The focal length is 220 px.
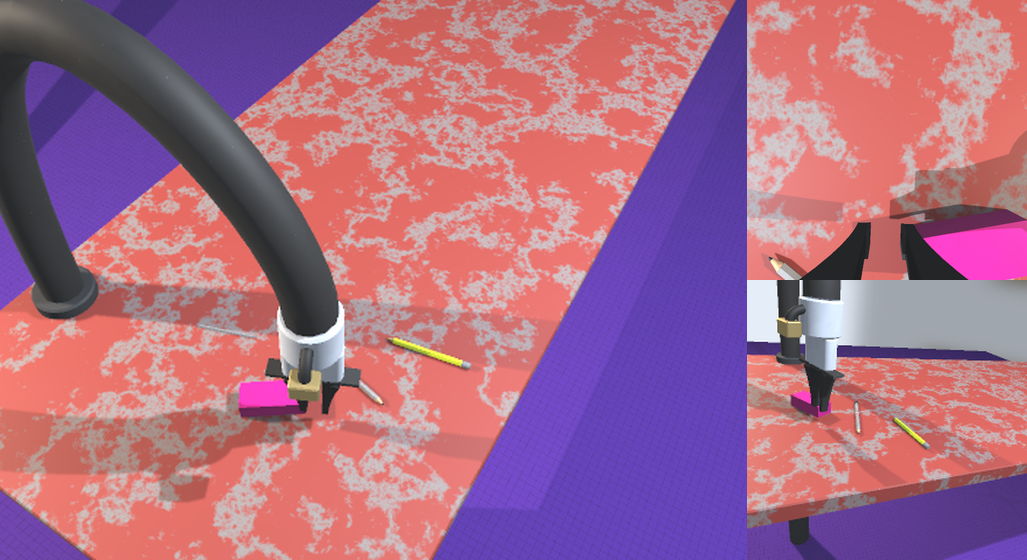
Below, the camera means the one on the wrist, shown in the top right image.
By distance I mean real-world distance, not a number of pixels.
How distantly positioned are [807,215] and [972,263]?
4.92 inches

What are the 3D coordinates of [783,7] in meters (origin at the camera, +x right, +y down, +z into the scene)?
(-0.081, -0.104, 0.170)

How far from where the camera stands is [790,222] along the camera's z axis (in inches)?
6.61

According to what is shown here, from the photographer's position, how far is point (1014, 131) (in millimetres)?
174

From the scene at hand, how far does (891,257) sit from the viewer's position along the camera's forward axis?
17.0 centimetres

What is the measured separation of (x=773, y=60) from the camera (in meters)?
0.17

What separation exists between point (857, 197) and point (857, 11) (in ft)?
0.48

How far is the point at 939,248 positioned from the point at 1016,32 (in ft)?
0.58

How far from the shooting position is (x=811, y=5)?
17.1 cm

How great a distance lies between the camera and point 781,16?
0.558 ft

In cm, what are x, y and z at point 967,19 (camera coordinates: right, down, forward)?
(6.5, -9.8, 17.5)

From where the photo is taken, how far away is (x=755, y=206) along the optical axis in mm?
167

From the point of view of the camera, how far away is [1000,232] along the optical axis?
14.8 centimetres

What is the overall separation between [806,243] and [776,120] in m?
0.10

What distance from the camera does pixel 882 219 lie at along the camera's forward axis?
170mm

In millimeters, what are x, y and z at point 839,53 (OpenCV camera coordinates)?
(-38, -68, 171)
